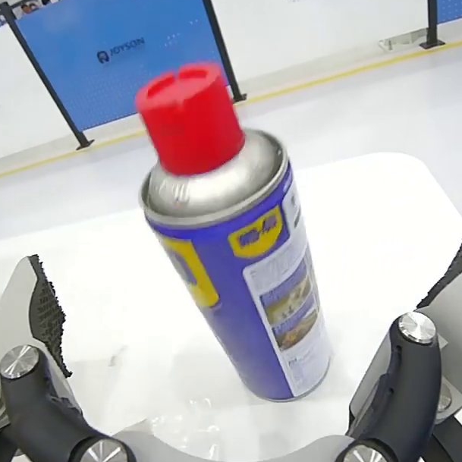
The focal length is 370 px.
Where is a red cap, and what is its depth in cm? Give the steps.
Location: (193, 126)
Opposite edges: (150, 138), (231, 104)
Size in pixels = √((231 - 150)² + (138 - 104)²) = 88 px
True size ≈ 3.3 cm
Depth = focal length · true size / size in pixels = 370 · 3.3 / 88 = 13.9 cm
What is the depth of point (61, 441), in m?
0.066
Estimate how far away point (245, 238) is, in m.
0.144
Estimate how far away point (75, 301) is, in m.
0.381
